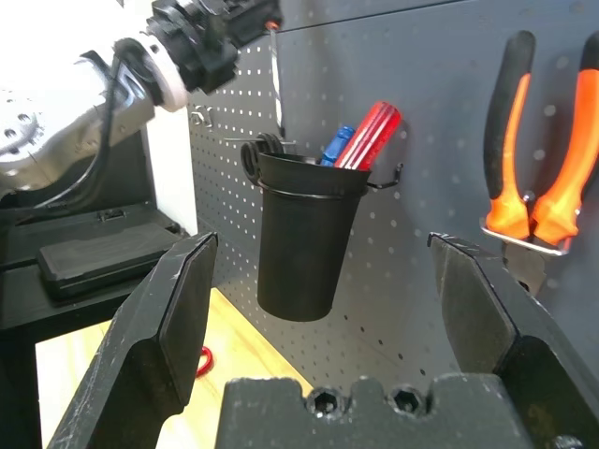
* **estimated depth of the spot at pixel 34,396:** 80 cm
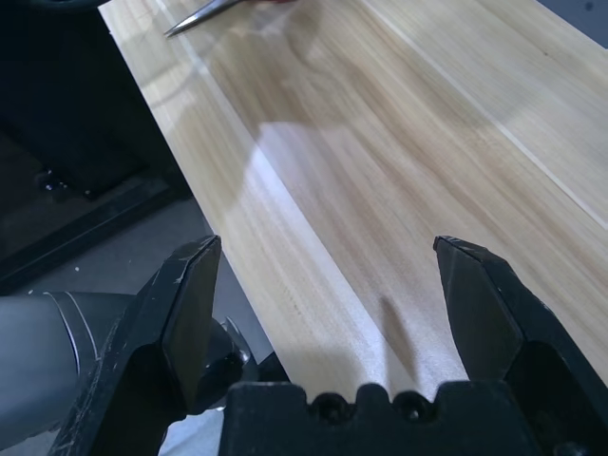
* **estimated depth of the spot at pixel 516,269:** 20 cm
